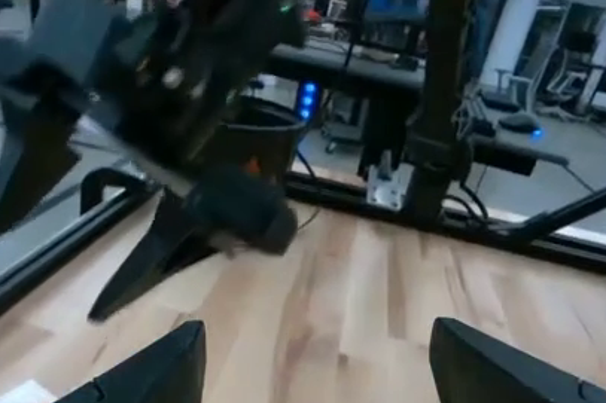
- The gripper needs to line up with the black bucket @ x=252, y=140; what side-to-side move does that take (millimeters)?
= left 39
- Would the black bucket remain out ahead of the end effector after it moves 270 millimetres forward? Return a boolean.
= True
